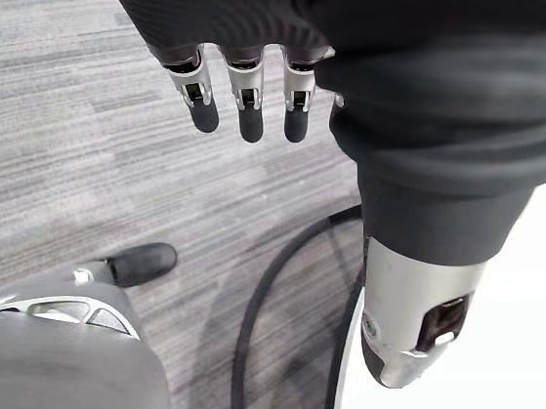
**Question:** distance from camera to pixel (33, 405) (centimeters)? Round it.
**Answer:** 11 cm

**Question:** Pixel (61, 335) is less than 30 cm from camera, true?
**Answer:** yes

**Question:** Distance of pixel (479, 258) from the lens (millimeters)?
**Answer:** 60 mm

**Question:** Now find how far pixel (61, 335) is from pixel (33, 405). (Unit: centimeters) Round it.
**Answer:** 7 cm

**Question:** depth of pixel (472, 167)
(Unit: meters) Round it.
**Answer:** 0.05 m

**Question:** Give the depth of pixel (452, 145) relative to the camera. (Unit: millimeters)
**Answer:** 48 mm

